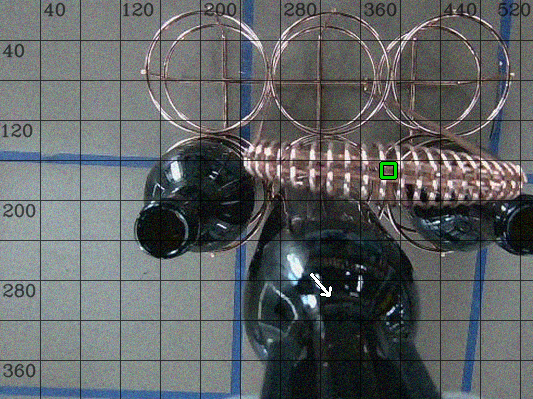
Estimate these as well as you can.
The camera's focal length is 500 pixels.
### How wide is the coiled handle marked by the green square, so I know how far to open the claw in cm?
Approximately 1.9 cm

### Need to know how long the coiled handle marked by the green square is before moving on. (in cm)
Approximately 9.3 cm

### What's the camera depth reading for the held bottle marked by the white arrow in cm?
Approximately 17.4 cm

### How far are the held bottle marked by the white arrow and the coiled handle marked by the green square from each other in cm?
Approximately 5.0 cm

